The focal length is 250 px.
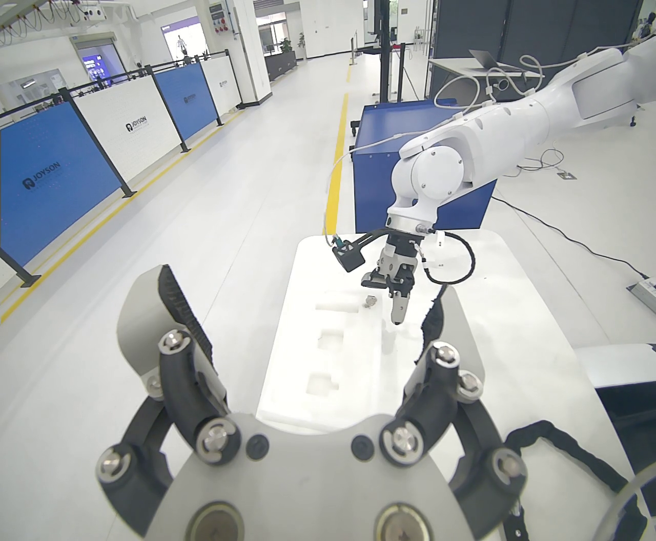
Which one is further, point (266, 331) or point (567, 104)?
point (266, 331)

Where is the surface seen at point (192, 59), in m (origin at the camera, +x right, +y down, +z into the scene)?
(-2.111, -3.756, 4.026)

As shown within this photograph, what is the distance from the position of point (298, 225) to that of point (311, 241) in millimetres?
1177

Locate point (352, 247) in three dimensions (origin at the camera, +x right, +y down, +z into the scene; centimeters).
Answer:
(6.0, -4.2, 38.7)

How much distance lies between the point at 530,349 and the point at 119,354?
1.750 meters

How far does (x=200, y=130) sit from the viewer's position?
4279 mm

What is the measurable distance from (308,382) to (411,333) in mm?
241

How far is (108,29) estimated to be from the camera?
13.955 ft

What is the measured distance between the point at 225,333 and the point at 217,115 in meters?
4.916

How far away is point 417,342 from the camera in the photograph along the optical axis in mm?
501

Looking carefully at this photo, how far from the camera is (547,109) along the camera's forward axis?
1.025ft

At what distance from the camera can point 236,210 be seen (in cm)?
222.5

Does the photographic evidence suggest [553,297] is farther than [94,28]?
No

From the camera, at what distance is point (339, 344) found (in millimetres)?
491

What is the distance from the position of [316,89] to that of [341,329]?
21.593 feet

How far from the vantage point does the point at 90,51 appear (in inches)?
161.28

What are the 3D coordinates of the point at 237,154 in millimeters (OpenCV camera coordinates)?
(-1047, -1627, 3293)

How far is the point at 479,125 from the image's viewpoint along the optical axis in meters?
0.328

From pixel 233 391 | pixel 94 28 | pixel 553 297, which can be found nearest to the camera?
pixel 233 391

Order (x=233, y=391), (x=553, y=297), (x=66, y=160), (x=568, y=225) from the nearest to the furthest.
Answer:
(x=233, y=391), (x=553, y=297), (x=568, y=225), (x=66, y=160)

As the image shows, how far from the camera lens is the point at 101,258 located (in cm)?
202.1

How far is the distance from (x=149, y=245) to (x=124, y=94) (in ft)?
7.266

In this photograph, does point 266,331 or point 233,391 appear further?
point 266,331
